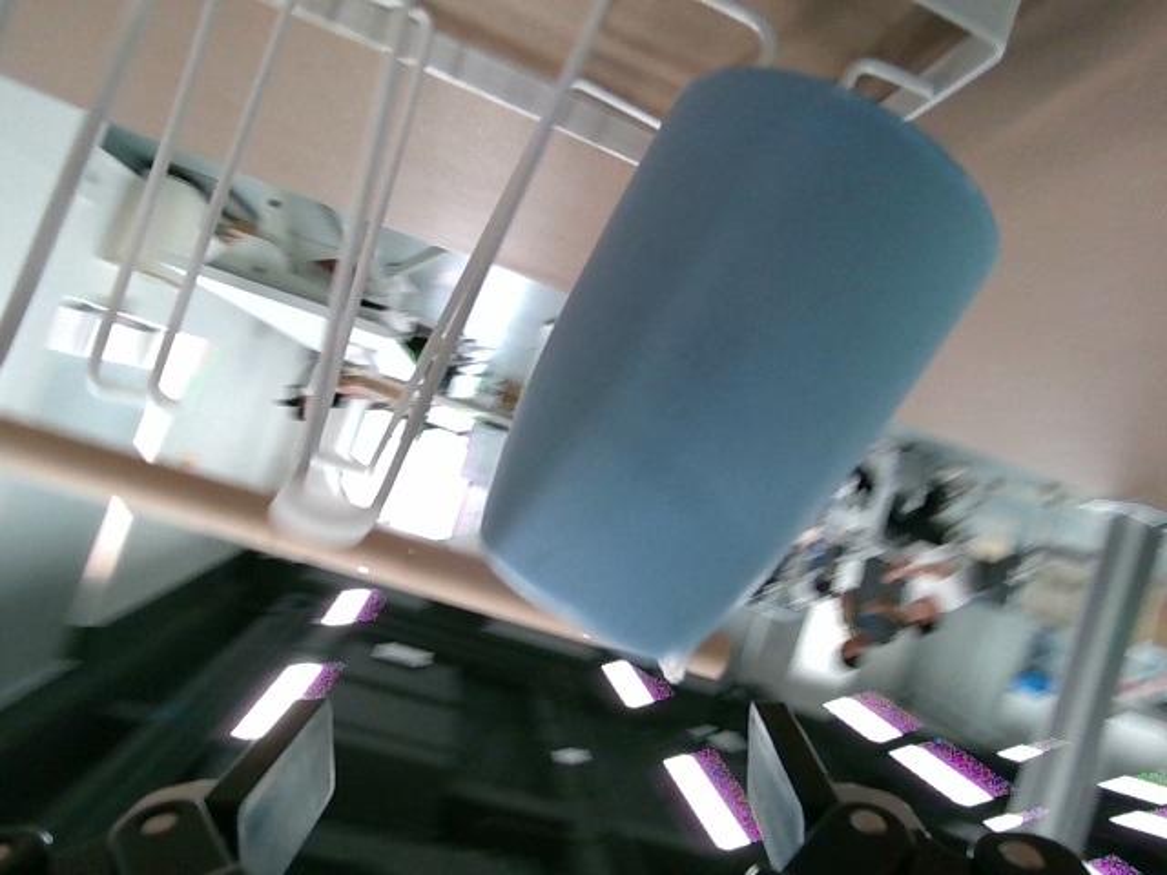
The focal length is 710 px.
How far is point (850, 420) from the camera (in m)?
0.133
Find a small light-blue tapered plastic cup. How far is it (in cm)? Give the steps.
Pixel: (732, 365)
Edges: (569, 619), (882, 107)
Apparent size = sqrt((882 - 569)^2 + (619 - 107)^2) = 600 px
Real size ≈ 10.9 cm
Distance from the camera = focal length * real size / apparent size = 710 * 10.9 / 600 = 12.9 cm
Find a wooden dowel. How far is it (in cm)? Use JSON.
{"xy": [219, 491], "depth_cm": 17.7}
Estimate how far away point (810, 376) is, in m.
0.127
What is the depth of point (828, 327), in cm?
12.6
